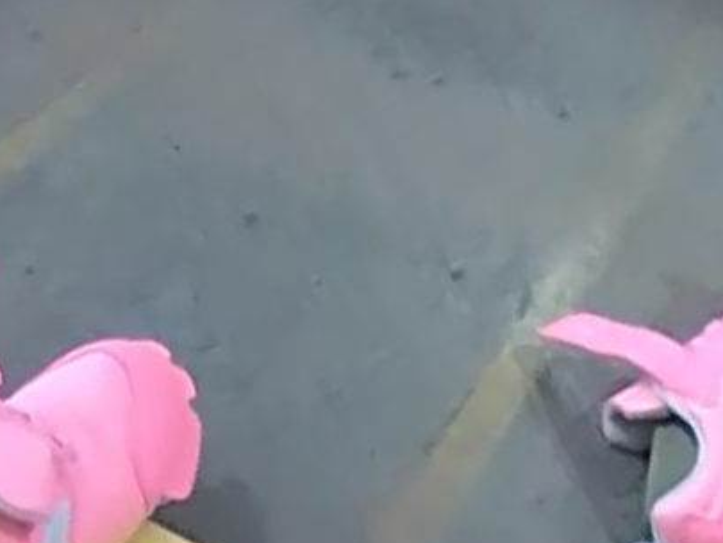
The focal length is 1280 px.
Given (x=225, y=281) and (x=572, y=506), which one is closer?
(x=572, y=506)

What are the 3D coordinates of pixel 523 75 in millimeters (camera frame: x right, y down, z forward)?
(115, -138, 908)

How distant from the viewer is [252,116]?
0.864 metres

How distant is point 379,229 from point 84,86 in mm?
248

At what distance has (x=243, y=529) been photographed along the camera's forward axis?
0.637m

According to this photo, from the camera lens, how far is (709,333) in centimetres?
65.7

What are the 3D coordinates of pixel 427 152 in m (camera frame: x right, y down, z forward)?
(0.043, -0.078, 0.842)

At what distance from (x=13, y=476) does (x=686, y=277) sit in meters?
0.440

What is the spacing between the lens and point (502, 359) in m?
0.714

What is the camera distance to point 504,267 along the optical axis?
30.14 inches

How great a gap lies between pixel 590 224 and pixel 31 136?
1.197 feet

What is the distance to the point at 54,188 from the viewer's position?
80.6cm

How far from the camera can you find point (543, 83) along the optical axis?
0.904 metres

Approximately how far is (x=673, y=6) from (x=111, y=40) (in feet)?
1.385

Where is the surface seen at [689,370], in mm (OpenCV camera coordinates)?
(164, 49, 642)

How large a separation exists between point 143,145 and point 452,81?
8.86 inches

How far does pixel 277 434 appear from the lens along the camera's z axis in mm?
663

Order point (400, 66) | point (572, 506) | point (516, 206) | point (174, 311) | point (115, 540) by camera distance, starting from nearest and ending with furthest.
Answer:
point (115, 540) → point (572, 506) → point (174, 311) → point (516, 206) → point (400, 66)

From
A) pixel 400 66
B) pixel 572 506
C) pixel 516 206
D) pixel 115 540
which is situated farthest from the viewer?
pixel 400 66

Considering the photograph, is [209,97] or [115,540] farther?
[209,97]

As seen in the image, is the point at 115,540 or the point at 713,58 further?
the point at 713,58

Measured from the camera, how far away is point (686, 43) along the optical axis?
0.943 metres

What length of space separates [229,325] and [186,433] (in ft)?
0.465
